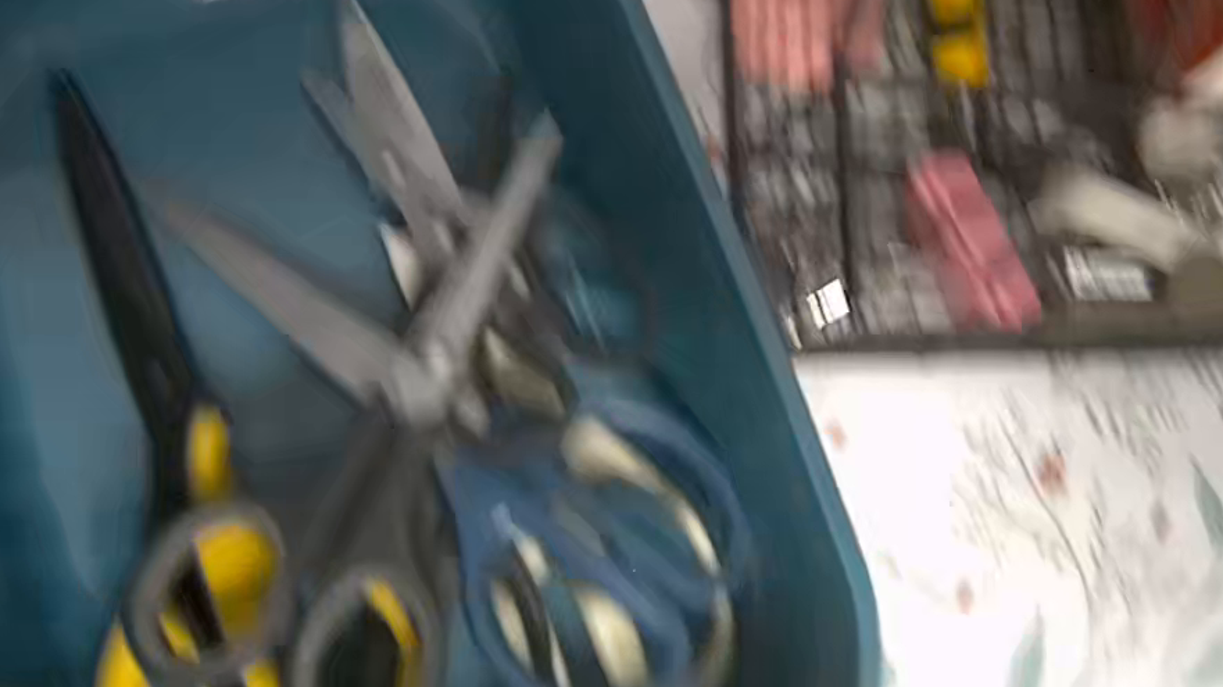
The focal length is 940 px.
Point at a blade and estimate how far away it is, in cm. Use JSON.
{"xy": [333, 335], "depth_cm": 22.6}
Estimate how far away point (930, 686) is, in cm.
27.5
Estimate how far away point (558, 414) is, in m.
0.239
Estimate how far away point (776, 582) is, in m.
0.230
